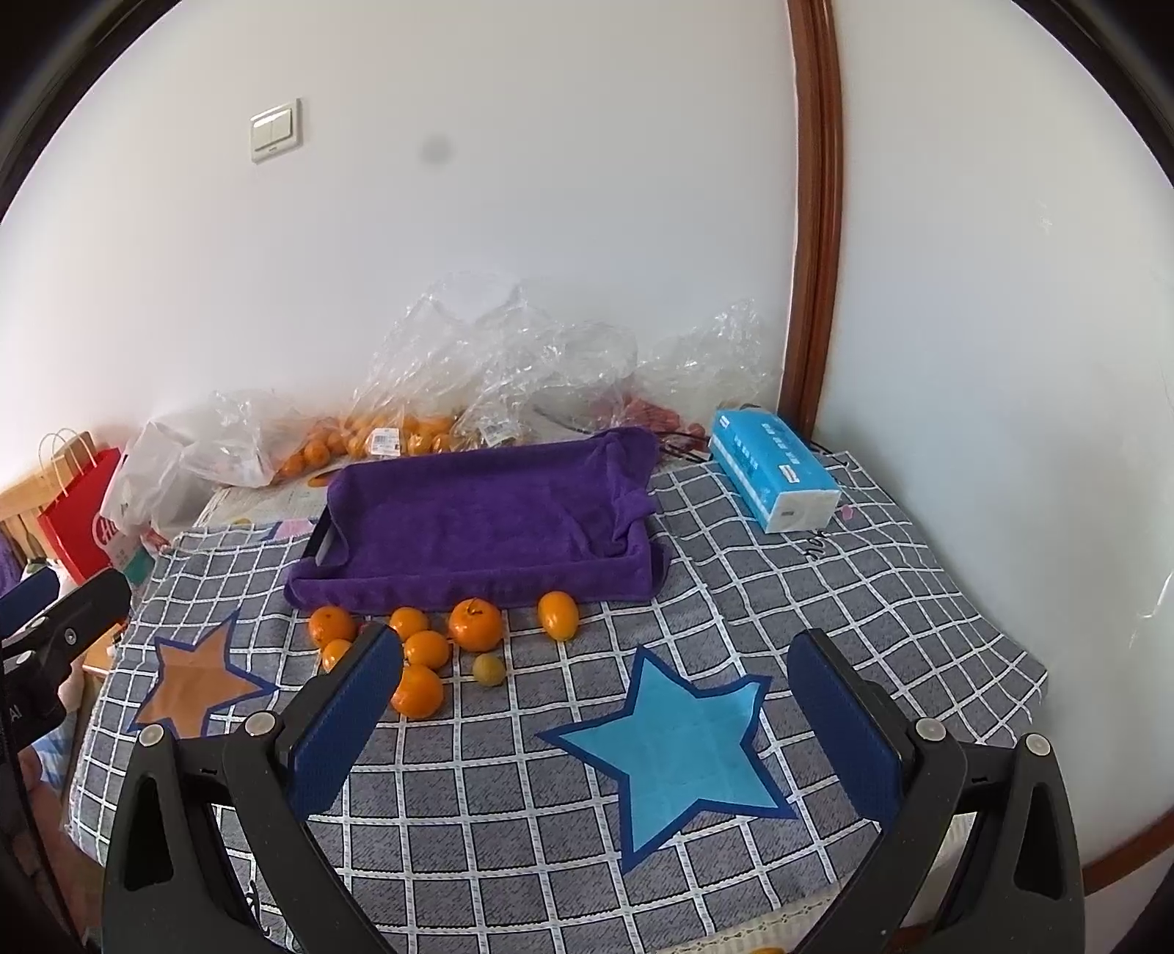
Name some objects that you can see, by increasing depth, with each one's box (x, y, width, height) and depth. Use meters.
orange fruit: [390, 664, 54, 55]; 0.273 m
orange fruit: [321, 639, 30, 33]; 0.294 m
orange fruit: [403, 630, 48, 40]; 0.308 m
orange fruit: [308, 605, 49, 44]; 0.314 m
orange fruit: [448, 598, 55, 55]; 0.319 m
orange fruit: [387, 606, 42, 35]; 0.327 m
orange fruit: [537, 591, 43, 50]; 0.337 m
blue tissue pack: [710, 408, 130, 125]; 0.407 m
purple towel: [285, 428, 378, 187]; 0.449 m
orange fruit: [406, 433, 24, 23]; 0.547 m
orange fruit: [302, 439, 30, 31]; 0.550 m
clear plastic bag: [344, 273, 291, 183]; 0.566 m
clear plastic bag: [623, 299, 161, 147]; 0.570 m

